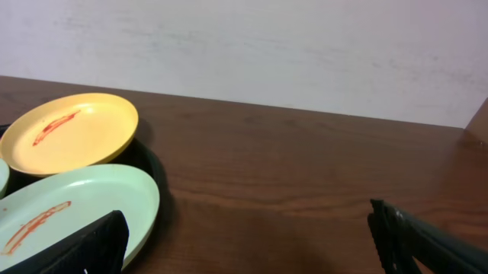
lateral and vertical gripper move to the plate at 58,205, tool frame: 21.1 cm left and 11.8 cm down.
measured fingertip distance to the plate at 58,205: 28.4 cm.
